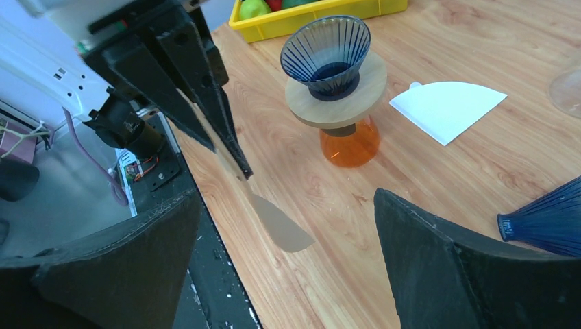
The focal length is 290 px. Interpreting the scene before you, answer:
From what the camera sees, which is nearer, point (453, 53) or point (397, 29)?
point (453, 53)

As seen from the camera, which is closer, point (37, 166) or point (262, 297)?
point (262, 297)

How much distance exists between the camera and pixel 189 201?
134 mm

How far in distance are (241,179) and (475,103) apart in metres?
0.379

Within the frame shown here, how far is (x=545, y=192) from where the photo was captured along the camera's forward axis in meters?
0.342

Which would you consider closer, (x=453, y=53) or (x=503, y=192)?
(x=503, y=192)

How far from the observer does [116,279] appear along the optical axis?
79 millimetres

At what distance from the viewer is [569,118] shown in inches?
14.65

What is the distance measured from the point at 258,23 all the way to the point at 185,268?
1.895 ft

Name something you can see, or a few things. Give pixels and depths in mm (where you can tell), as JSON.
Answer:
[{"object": "blue ribbed dripper", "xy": [328, 53], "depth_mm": 340}, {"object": "orange glass server", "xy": [349, 145]}, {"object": "white paper filter", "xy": [449, 106], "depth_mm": 434}, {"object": "wooden ring", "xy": [336, 103]}]

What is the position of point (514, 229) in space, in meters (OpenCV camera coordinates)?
(0.241, 0.071, 0.309)

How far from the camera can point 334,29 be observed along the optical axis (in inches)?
12.59

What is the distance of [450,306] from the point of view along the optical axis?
8.0 centimetres

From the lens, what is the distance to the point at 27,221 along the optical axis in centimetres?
62.3

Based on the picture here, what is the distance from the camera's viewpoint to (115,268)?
0.078 meters

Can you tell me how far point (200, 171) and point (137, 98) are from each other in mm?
338

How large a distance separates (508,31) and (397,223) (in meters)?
0.519

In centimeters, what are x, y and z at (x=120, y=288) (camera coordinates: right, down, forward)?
(-4.6, 3.5, 8.1)
